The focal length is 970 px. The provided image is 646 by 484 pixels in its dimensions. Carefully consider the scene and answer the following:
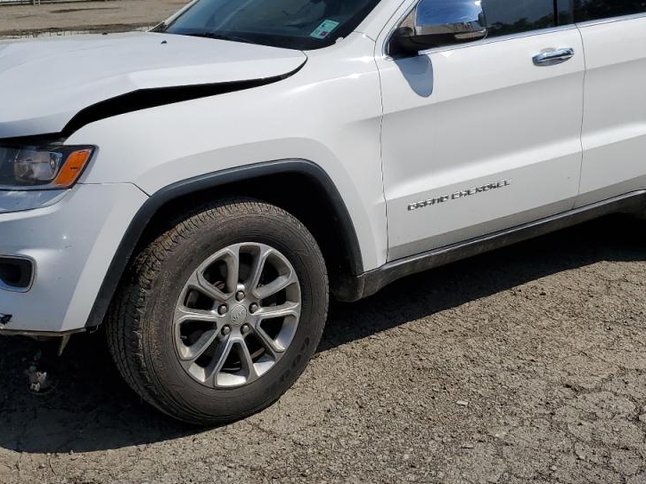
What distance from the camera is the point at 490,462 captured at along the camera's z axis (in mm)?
3365

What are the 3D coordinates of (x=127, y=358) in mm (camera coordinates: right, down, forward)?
(-667, 395, 3366)

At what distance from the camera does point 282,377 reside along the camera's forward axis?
3.73 metres

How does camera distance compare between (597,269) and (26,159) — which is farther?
(597,269)

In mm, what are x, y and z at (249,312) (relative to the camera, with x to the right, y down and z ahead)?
(-266, 256, 3564)

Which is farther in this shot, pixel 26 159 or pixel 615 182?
pixel 615 182

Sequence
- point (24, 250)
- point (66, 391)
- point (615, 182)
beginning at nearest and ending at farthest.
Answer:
point (24, 250), point (66, 391), point (615, 182)

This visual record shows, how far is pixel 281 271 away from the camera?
142 inches

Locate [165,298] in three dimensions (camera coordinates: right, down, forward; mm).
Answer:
(-537, 191, 3335)

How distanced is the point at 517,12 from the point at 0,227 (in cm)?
245

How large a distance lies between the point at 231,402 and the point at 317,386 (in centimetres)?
50

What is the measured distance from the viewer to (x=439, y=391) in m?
3.89

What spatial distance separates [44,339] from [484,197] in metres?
1.89

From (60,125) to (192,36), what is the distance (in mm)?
1304

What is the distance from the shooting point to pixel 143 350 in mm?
3340

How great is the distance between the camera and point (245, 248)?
3510mm

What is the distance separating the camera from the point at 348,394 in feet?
12.8

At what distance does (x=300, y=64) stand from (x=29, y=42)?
4.62 feet

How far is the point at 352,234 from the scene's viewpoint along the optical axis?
12.4 ft

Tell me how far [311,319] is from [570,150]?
62.4 inches

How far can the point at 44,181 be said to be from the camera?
320 centimetres

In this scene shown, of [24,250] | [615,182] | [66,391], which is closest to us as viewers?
[24,250]

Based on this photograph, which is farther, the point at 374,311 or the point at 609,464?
the point at 374,311
